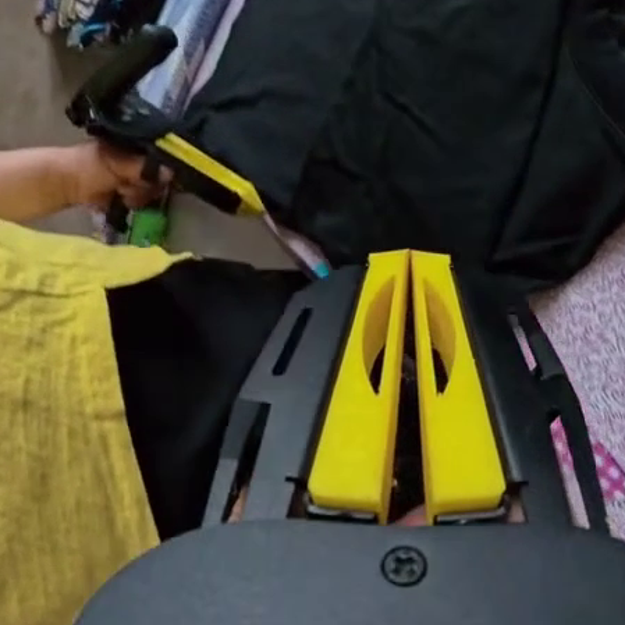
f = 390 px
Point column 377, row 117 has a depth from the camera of 31 cm.
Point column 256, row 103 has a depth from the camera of 49 cm.
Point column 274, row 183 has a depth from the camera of 45 cm.
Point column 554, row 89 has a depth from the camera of 20 cm.
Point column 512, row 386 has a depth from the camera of 7 cm.
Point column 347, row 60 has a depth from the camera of 35 cm.
